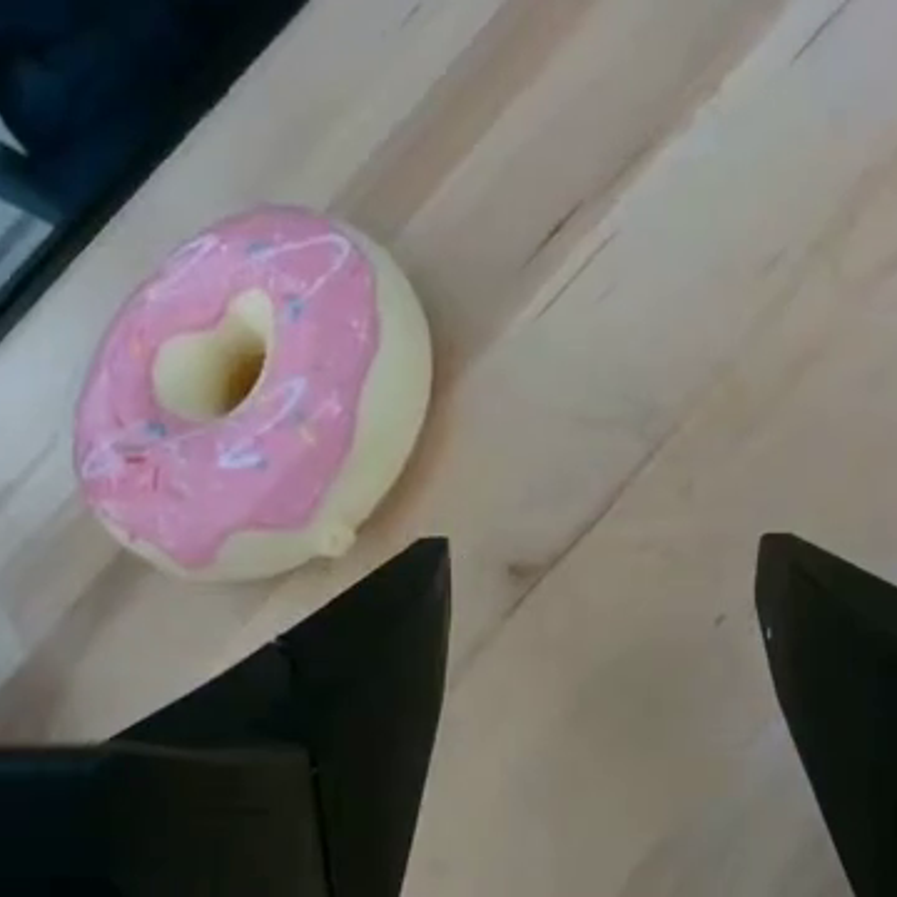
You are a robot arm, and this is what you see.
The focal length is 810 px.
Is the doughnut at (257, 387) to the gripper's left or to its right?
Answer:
left
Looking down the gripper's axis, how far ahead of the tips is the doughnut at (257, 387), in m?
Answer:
0.070
